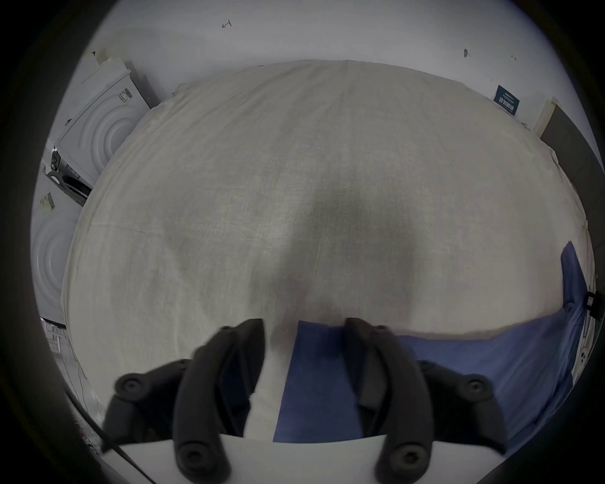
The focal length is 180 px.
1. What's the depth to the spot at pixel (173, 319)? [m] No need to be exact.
Around 0.13 meters.
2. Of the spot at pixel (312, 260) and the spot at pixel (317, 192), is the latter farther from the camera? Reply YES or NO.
YES.
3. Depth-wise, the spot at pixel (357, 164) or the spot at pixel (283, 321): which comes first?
The spot at pixel (283, 321).
